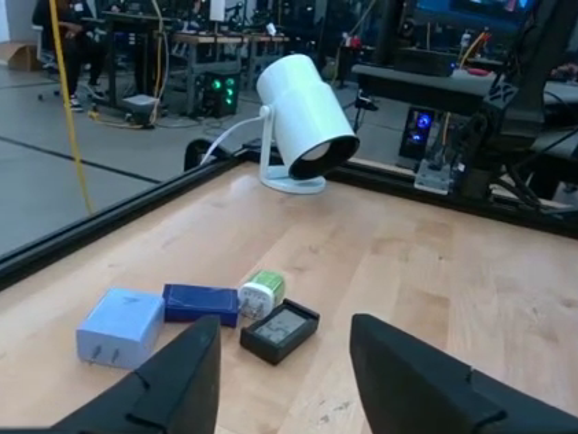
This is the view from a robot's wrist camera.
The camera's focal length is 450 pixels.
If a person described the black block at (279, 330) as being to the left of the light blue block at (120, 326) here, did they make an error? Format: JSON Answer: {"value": "yes"}
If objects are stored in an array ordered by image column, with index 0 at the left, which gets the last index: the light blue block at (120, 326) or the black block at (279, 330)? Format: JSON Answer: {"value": "the black block"}
